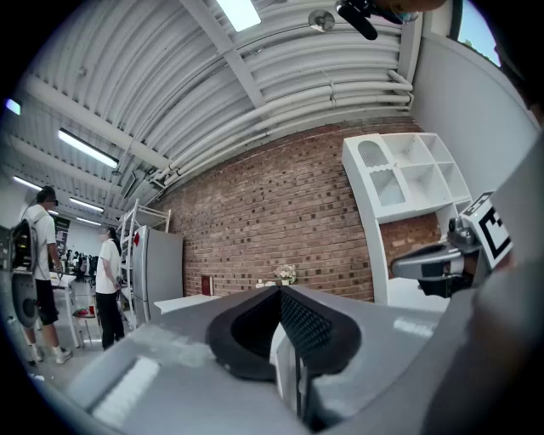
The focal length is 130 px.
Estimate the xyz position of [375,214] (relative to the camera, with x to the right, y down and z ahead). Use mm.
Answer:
(579, -31, 631)

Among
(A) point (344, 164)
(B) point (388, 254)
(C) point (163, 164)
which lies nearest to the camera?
(B) point (388, 254)

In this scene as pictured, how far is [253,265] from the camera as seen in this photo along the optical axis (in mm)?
1167

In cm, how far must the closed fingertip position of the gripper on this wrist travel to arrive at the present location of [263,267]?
109.2

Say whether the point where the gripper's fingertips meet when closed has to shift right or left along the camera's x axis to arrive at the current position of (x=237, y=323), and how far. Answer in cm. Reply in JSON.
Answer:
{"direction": "left", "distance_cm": 2.8}

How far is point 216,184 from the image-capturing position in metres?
1.647

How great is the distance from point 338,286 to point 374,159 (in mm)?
969

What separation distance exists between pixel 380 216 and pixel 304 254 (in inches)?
24.72

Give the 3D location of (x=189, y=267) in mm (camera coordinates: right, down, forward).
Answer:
(-1161, 642, 1489)

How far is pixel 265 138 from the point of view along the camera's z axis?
1.500 m

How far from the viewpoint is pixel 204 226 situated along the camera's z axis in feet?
5.042

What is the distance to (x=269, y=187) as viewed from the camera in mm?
1315

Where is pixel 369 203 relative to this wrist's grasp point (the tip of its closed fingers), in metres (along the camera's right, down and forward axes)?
(0.568, -0.154, 0.569)

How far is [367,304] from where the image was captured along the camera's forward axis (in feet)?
0.198

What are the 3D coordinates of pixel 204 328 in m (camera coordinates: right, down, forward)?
(-0.034, 0.052, 0.046)

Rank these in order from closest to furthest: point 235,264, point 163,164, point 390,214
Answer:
point 390,214, point 235,264, point 163,164

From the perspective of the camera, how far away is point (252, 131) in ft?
4.246

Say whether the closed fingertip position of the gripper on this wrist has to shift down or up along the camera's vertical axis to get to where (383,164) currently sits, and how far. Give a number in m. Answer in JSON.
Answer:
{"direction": "up", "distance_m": 0.425}

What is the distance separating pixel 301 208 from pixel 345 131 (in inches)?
40.94

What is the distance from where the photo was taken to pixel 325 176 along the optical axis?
3.682 feet

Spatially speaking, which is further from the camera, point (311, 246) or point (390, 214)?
point (311, 246)

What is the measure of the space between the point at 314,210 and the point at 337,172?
0.430m

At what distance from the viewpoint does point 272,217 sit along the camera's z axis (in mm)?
1218

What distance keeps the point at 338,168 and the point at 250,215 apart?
0.987 meters

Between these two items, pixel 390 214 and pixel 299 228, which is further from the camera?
pixel 299 228

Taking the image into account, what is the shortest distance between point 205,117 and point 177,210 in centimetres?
154.4

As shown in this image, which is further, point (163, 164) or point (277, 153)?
point (163, 164)
